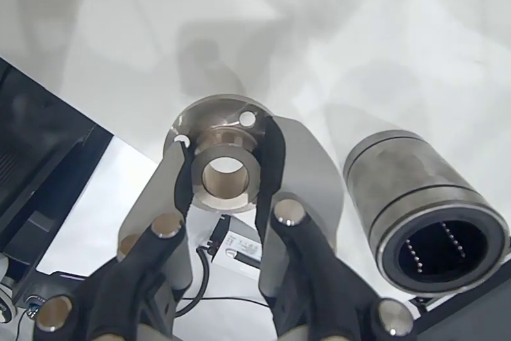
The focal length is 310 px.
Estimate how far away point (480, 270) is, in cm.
12.3
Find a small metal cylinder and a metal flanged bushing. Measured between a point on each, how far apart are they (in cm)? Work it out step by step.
Small metal cylinder: pixel (436, 237), depth ~ 14.1 cm
Metal flanged bushing: pixel (223, 129), depth ~ 12.6 cm
Gap in the image plane ~ 11.3 cm
Depth gap = 14.1 - 12.6 = 1.5 cm
Straight-line distance = sqrt(gap in the image plane**2 + depth gap**2) = sqrt(11.3**2 + 1.5**2) = 11.4 cm
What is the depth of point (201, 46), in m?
0.168
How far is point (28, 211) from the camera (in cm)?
56.9
